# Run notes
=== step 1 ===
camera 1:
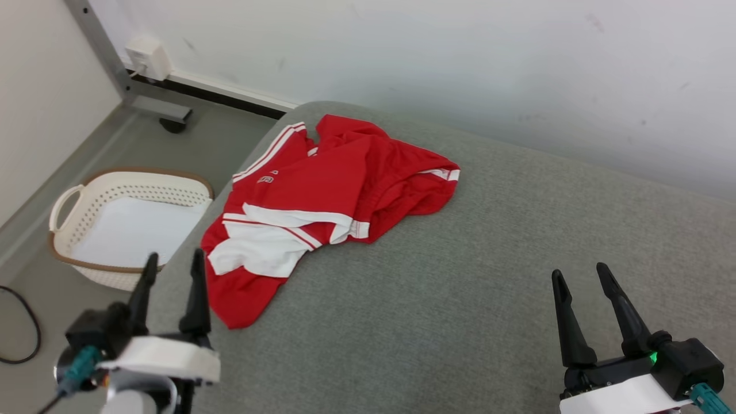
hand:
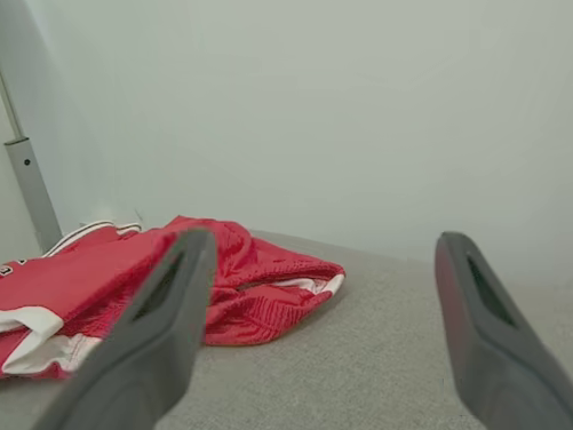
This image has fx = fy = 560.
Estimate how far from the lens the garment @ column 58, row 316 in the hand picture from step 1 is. Its depth is about 35.1 cm.
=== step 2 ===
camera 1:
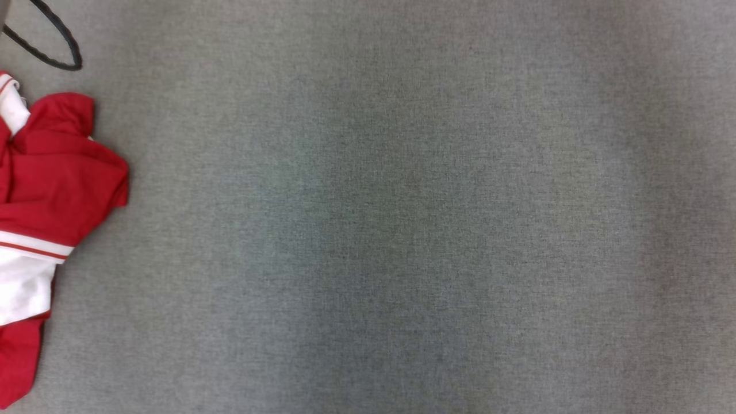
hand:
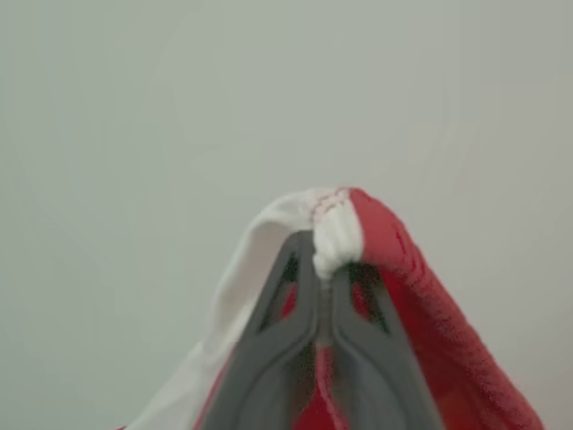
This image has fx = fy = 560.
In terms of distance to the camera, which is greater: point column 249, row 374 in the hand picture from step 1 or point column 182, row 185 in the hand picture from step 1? Point column 182, row 185 in the hand picture from step 1.
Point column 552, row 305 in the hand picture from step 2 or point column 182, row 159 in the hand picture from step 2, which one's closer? Closer: point column 552, row 305 in the hand picture from step 2
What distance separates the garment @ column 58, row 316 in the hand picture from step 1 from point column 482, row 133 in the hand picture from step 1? That's roughly 44.8 cm.
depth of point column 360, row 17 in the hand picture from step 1 Roughly 63.0 cm.
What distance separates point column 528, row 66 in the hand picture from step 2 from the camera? Roughly 29.9 cm.
